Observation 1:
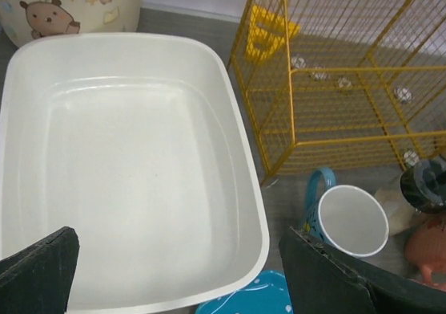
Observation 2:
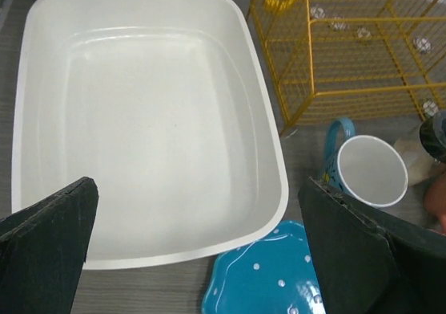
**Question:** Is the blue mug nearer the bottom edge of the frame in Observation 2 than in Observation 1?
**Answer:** no

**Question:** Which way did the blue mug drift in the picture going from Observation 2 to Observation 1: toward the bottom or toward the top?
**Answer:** toward the bottom

